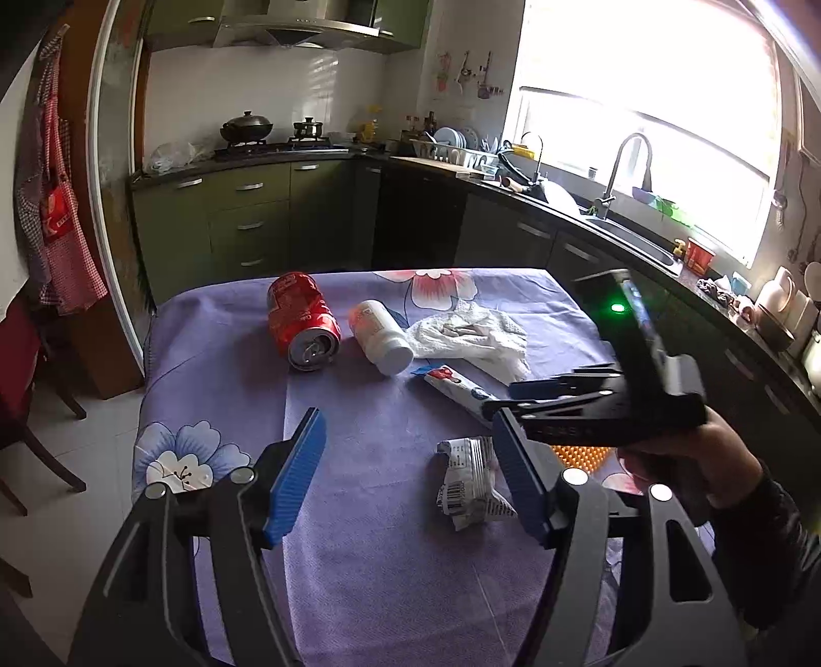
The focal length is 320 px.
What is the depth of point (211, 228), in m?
1.344
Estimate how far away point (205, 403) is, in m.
0.257
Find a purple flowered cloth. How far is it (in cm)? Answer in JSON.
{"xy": [383, 582], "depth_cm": 16.6}
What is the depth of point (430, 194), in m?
1.270
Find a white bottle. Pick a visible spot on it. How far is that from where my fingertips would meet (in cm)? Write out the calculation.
Where the fingertips would meet: pixel (406, 418), depth ≈ 13.1 cm
White bottle: pixel (377, 332), depth ≈ 31.8 cm
Ahead = object depth − fingertip depth = 31.8 − 13.1 = 18.7 cm
Right of the fingertips ≈ -3.0 cm
Down from the fingertips ≈ -3.9 cm
Straight-line distance = √(ahead² + right² + down²) = √(18.7² + (-3.0)² + (-3.9)²) = 19.3 cm
